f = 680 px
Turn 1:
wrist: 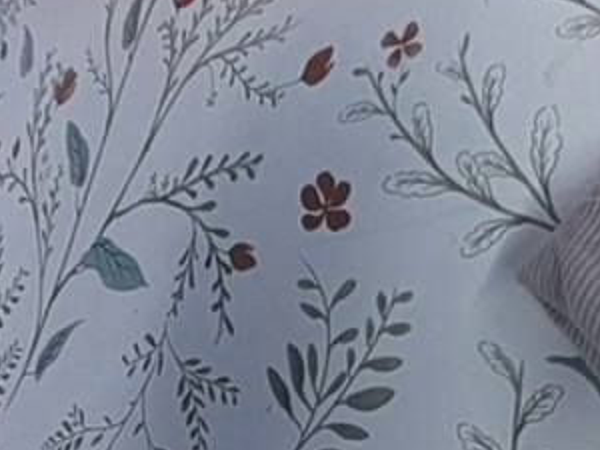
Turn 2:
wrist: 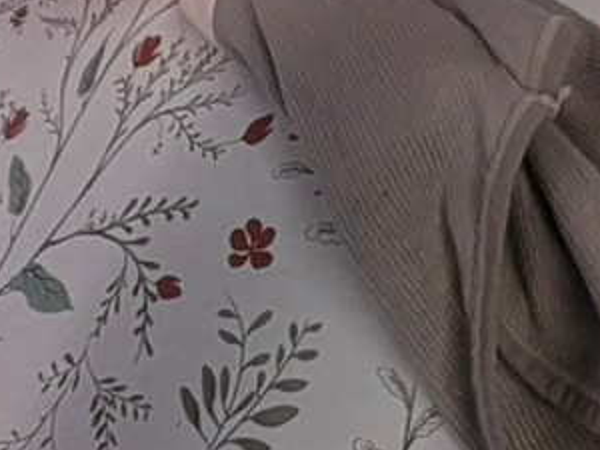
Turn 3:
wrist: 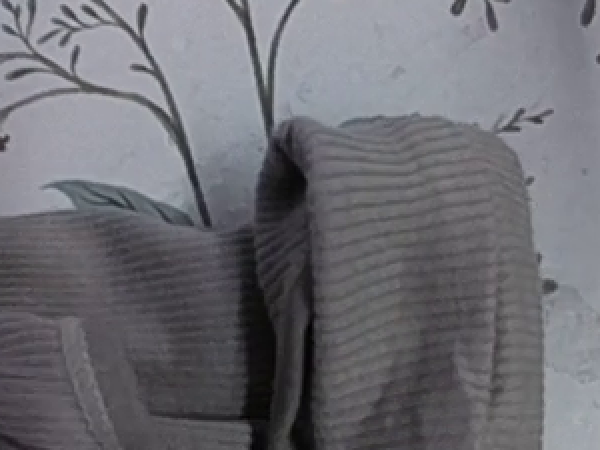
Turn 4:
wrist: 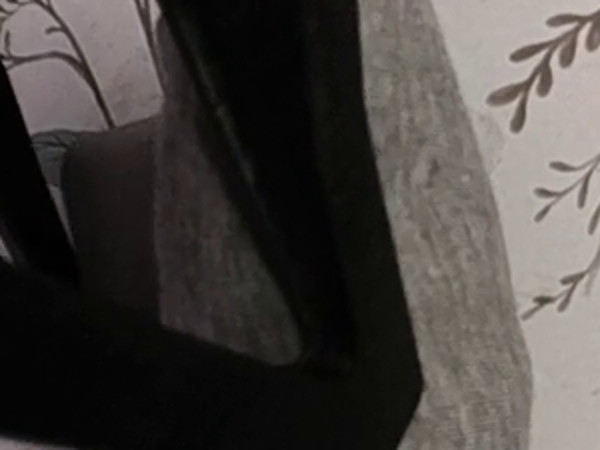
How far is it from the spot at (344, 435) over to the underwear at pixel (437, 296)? 2.4 cm
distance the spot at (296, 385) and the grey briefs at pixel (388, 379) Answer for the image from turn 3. 1.4 cm
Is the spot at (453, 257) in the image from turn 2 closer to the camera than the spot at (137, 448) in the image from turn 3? No
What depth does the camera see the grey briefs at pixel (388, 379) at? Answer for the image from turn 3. 8.6 cm
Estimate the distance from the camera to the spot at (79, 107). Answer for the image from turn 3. 13.3 cm
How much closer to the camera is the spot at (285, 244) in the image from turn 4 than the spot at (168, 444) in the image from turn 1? 13.4 cm
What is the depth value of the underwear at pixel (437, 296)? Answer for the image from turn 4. 8.5 cm
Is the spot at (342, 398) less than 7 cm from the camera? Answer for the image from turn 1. No
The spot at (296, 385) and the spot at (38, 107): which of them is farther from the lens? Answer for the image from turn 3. The spot at (38, 107)
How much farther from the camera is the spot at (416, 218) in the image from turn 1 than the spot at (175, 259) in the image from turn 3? 5.1 cm
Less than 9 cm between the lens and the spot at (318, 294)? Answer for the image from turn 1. No
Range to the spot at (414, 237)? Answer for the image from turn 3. 8.8 cm
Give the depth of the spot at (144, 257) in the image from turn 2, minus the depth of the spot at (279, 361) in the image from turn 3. 12.5 cm
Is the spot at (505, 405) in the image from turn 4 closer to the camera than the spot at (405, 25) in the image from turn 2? Yes
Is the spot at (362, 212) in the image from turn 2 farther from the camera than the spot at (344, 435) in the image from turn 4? Yes
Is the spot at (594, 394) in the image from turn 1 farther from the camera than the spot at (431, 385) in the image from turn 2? No
